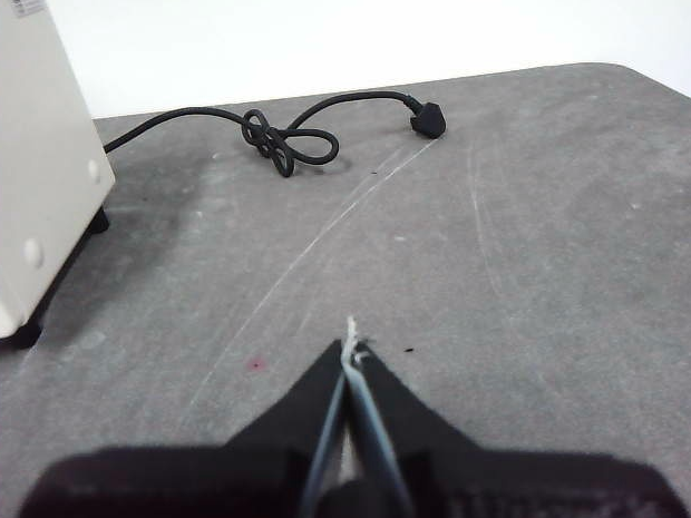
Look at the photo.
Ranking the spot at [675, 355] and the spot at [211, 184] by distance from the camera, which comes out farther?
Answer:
the spot at [211, 184]
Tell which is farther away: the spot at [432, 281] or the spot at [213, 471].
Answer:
the spot at [432, 281]
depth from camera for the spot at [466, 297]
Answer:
31.6 centimetres
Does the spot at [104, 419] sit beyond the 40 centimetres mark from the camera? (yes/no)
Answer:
no
